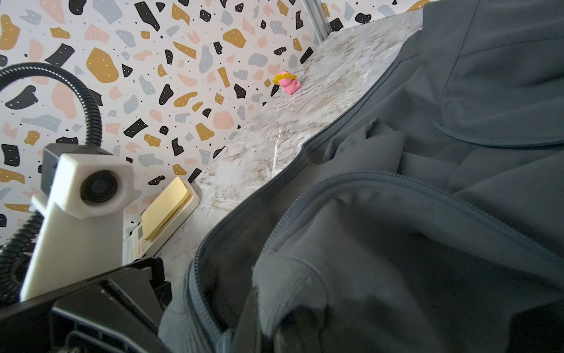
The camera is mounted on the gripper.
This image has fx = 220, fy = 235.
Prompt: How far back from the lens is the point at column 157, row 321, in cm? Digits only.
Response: 10.9

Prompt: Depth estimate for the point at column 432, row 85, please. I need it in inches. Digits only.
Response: 9.1

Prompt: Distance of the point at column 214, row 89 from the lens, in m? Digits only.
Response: 0.594

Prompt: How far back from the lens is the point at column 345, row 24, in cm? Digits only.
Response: 64.2

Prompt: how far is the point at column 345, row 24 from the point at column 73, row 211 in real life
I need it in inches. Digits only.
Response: 29.3

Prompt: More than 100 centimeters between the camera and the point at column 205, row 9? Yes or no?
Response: no

